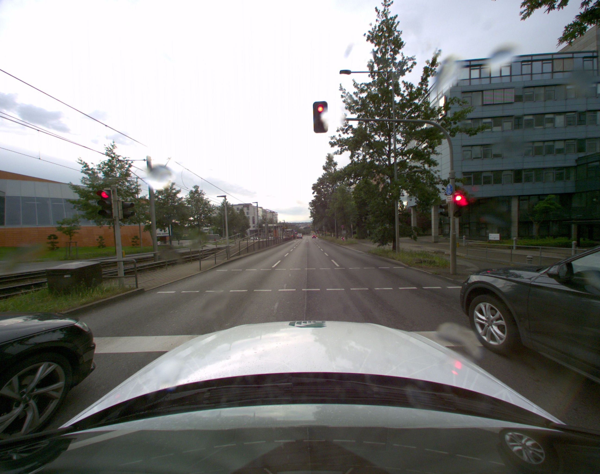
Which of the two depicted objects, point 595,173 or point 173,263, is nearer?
point 173,263

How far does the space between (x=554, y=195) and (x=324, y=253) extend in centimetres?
2684

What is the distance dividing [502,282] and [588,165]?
41405 mm

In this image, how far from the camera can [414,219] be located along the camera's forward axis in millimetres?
42325

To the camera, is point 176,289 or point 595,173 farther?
point 595,173

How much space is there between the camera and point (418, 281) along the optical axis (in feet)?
23.8

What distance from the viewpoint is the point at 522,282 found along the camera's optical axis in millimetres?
2530

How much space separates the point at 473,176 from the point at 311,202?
2595 centimetres

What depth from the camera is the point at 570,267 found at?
2205mm

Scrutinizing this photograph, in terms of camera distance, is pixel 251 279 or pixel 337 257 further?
pixel 337 257

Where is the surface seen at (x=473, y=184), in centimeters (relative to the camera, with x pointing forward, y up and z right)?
(2917, 658, 2196)

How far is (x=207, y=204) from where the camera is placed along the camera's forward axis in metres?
56.0

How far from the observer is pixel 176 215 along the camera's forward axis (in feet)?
145

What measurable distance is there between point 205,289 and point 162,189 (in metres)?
42.9

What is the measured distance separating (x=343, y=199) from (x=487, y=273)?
35.8 metres

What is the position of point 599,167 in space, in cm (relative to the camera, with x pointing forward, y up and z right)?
(2610, 777, 3439)

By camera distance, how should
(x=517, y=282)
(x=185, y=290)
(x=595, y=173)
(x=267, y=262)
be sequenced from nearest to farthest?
(x=517, y=282) → (x=185, y=290) → (x=267, y=262) → (x=595, y=173)

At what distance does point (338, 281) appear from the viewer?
7.58 metres

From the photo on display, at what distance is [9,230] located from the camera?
33018 mm

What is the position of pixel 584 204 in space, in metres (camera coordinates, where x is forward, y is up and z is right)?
(29.07, 4.03, 36.34)

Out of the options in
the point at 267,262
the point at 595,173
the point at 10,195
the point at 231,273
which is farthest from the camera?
the point at 10,195

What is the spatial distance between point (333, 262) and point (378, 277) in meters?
4.58

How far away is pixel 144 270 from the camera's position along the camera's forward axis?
1160 cm
